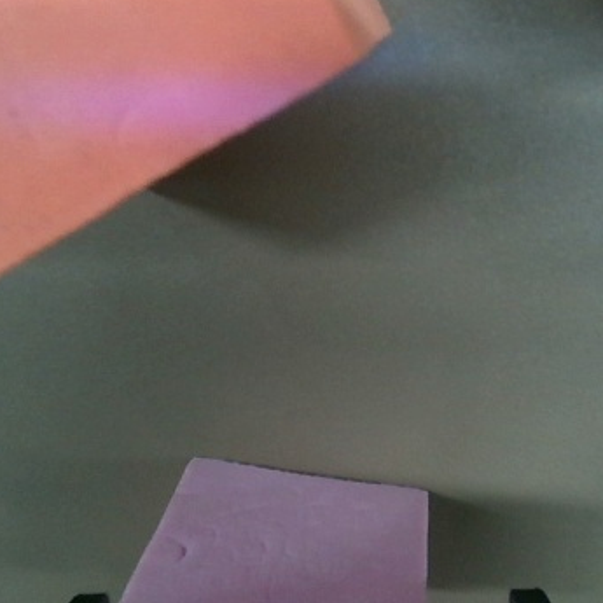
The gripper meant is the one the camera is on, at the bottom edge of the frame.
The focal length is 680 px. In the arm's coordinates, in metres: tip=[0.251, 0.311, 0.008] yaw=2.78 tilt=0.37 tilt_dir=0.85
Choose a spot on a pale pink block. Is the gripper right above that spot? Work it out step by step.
Pale pink block: at (13, 79)
Where the gripper would land: (323, 554)
Offset right in the picture: about -0.019 m
Offset up in the picture: about 0.121 m
Picture right, in the arm's axes = (cos(yaw), sin(yaw)) = (cos(2.78), sin(2.78)) = (-0.935, 0.354)
Picture up, in the arm's axes = (-sin(yaw), cos(yaw)) = (-0.354, -0.935)
Move = offset right * picture right + offset up * picture up = -0.019 * (-0.935, 0.354) + 0.121 * (-0.354, -0.935) = (-0.025, -0.120) m
Target = tip + move = (0.251, 0.311) + (-0.025, -0.120) = (0.226, 0.191) m
Distance to move = sqrt((-0.025)^2 + (-0.120)^2) = 0.123 m
Lined up (within 0.02 m)? 0.123 >= 0.02, so no
